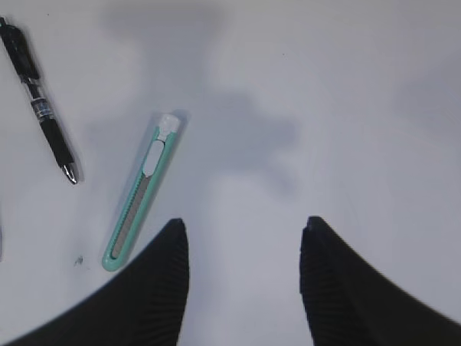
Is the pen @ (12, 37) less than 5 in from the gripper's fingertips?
No.

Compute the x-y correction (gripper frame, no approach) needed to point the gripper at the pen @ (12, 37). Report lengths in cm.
Left 17.9 cm; up 3.0 cm.

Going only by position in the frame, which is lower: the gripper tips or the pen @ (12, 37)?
The gripper tips.

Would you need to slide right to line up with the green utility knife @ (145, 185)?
No.

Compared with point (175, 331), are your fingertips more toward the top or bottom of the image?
Top.

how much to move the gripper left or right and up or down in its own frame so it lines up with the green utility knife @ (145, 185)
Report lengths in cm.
Left 7.3 cm; down 7.2 cm.

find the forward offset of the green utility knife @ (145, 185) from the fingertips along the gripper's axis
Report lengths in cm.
15.6 cm.

